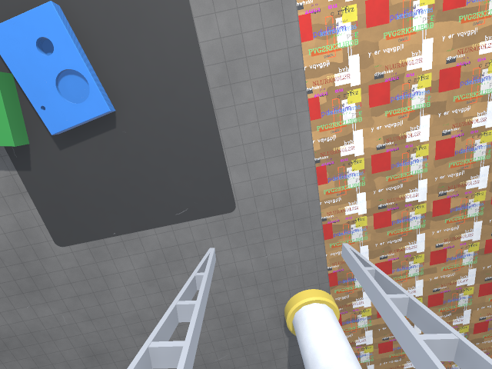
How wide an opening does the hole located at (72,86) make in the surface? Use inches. 1.4
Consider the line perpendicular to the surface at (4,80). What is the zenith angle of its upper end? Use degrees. 90
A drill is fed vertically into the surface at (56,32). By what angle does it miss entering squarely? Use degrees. 0
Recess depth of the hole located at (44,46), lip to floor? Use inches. 0.4
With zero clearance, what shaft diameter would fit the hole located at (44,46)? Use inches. 0.7
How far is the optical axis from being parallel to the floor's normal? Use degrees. 19
